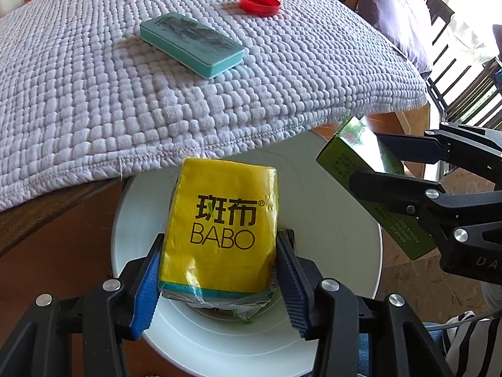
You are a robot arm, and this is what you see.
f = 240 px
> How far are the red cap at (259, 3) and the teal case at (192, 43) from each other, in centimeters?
14.9 cm.
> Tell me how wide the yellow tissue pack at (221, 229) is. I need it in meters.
0.050 m.
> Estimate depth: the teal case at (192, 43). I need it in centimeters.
15.3 cm.
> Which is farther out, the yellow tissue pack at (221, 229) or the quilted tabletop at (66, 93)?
The quilted tabletop.
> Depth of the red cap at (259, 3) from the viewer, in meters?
0.223 m.
